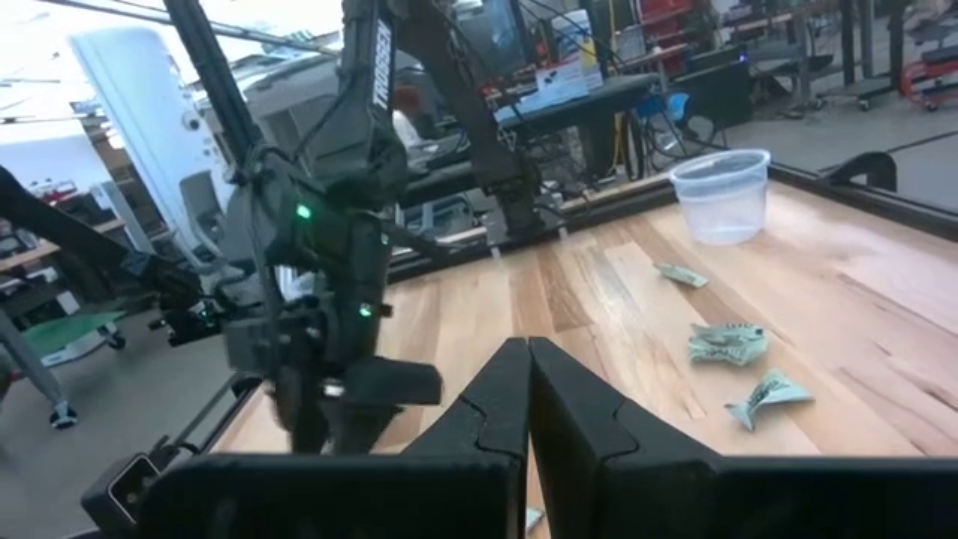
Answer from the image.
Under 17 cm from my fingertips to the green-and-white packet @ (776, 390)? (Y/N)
N
